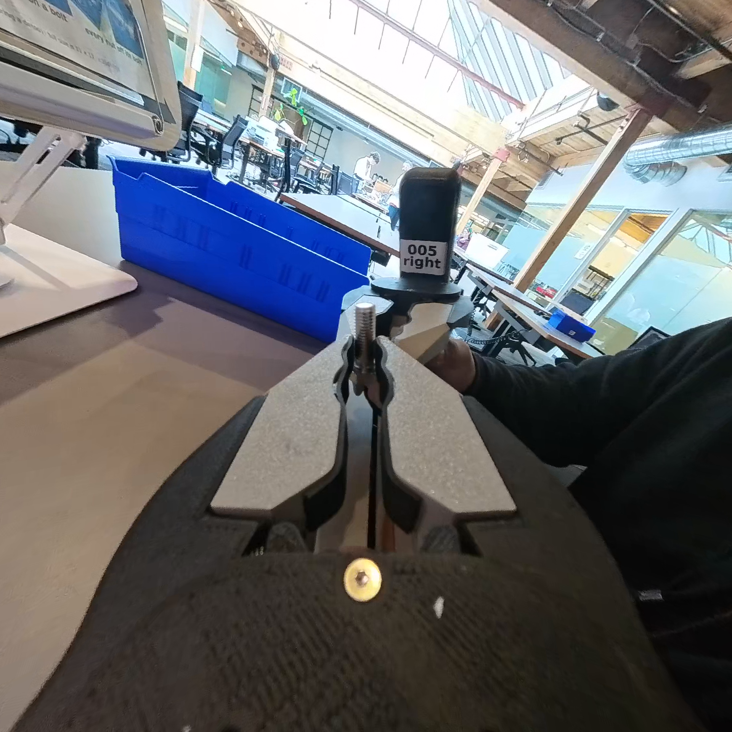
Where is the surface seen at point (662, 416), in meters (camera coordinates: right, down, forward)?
(0.281, 0.048, 0.291)

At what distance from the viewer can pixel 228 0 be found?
4.856 metres

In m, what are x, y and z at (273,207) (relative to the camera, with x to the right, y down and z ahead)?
(-0.148, -0.255, 0.495)

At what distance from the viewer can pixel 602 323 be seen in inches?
169.32

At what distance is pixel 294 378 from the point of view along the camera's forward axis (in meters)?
0.102

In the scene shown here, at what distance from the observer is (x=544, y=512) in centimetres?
6.4

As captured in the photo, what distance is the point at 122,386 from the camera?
0.216m

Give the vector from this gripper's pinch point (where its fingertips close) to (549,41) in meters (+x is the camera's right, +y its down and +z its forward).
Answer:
(1.817, -3.201, 2.893)

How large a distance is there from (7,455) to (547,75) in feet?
20.563

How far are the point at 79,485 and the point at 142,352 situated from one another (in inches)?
4.85

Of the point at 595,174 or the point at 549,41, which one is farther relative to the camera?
the point at 595,174

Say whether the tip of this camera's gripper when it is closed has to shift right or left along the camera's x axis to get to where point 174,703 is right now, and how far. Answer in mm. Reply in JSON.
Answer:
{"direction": "left", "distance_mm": 23}

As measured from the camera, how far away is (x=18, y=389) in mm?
182

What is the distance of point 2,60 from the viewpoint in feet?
0.522

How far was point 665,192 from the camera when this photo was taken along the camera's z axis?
3825 mm

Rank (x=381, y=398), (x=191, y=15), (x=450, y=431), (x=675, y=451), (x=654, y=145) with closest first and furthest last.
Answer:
(x=450, y=431) → (x=381, y=398) → (x=675, y=451) → (x=654, y=145) → (x=191, y=15)

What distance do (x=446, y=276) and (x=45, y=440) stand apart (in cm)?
28.8

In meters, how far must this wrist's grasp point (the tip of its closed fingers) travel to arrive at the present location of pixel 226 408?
0.147

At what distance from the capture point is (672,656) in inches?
8.67

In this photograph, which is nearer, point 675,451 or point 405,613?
point 405,613

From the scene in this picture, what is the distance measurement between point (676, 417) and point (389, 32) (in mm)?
7191

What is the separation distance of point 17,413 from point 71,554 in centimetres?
9.4

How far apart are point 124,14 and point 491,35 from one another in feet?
19.248

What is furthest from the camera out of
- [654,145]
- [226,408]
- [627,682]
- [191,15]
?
[191,15]

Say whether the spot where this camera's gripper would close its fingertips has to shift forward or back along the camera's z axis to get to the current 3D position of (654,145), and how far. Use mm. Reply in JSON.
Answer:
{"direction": "forward", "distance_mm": 3288}

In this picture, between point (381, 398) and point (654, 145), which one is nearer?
point (381, 398)

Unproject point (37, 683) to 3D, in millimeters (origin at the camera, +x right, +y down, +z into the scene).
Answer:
(-112, 109, 105)
